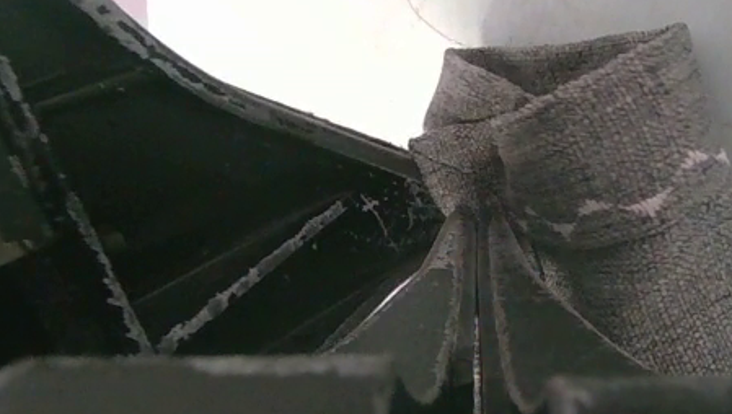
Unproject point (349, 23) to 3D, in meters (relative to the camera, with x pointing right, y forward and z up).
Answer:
(-0.005, 0.235, 0.061)

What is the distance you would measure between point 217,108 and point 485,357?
61 mm

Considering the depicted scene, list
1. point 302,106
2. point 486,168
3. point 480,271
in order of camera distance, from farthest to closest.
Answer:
point 302,106
point 486,168
point 480,271

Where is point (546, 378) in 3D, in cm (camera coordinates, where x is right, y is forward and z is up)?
(1.8, 7.0, -1.7)

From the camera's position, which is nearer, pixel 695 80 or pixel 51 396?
pixel 51 396

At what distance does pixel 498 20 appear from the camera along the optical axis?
0.568 ft

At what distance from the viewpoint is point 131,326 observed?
0.10 metres

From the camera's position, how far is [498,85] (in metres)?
0.13

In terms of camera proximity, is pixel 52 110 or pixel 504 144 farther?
pixel 504 144

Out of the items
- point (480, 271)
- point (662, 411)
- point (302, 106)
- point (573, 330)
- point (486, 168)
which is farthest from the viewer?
point (302, 106)

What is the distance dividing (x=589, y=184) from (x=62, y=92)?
0.08m

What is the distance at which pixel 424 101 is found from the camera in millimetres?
208

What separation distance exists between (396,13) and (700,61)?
10.4cm

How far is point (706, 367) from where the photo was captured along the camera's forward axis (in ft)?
0.38

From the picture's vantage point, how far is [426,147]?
13.9 centimetres

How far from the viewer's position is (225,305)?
4.85 inches

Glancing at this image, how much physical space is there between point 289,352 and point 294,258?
0.02 meters

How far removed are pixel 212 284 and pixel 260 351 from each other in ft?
0.05

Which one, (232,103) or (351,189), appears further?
(351,189)

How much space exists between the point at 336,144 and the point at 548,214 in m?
0.04

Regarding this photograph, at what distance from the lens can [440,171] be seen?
14.0 centimetres

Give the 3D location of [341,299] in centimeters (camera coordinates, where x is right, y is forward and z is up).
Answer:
(-0.4, 14.0, -1.7)

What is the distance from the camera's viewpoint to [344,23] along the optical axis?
237 mm
